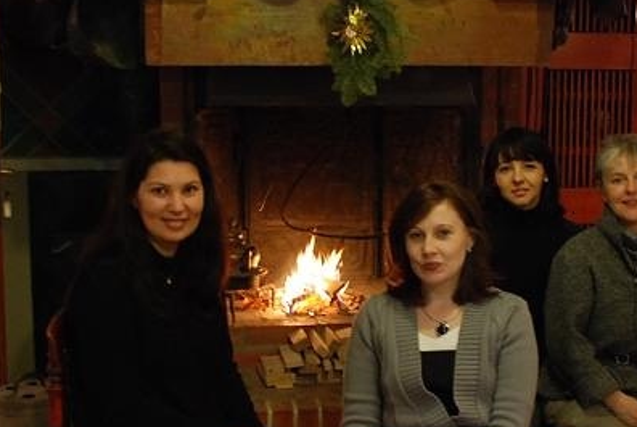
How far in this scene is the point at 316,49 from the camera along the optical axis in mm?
3105

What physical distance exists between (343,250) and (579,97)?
1.23m

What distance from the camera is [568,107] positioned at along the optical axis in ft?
14.5

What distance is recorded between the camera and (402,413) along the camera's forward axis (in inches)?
89.0

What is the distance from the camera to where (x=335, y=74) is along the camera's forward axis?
3.07m

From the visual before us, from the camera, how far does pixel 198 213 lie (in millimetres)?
2423

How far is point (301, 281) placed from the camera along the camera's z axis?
12.1 feet

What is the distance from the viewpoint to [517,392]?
2.24 m

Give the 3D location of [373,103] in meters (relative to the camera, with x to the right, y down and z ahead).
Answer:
(0.16, -0.31, 3.31)

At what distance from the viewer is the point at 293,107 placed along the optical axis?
11.7 ft

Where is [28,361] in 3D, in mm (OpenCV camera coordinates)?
(-1022, 524, 4113)

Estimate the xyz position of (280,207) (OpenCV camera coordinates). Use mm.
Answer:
(-123, -20, 3801)

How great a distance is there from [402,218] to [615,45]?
242cm

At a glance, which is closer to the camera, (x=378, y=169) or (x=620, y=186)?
(x=620, y=186)

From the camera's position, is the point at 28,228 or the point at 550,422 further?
the point at 28,228

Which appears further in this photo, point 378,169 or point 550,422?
point 378,169

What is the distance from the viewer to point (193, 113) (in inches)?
133

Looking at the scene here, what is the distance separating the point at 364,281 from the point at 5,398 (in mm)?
1422

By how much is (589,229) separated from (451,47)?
0.72m

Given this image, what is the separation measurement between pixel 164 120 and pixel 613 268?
140 cm

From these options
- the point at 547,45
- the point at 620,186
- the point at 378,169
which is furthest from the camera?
the point at 378,169

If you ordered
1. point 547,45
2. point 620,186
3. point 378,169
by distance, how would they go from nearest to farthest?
point 620,186
point 547,45
point 378,169

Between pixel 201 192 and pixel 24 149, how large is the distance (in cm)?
191
